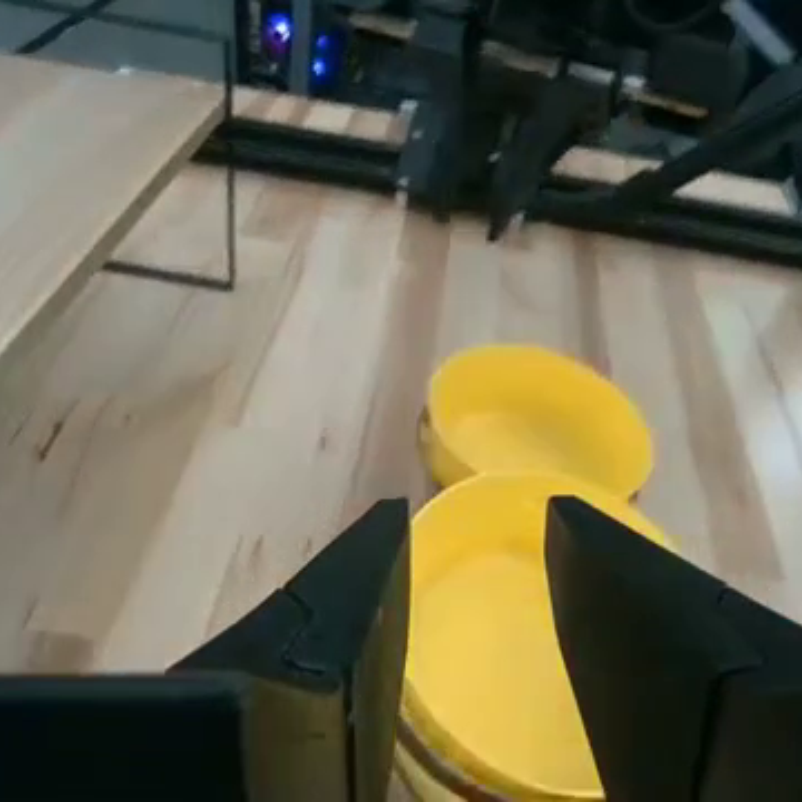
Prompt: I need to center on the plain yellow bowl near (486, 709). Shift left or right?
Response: right

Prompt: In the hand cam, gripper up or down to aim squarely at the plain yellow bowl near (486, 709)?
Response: down

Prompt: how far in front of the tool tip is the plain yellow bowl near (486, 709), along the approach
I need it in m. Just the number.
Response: 0.111

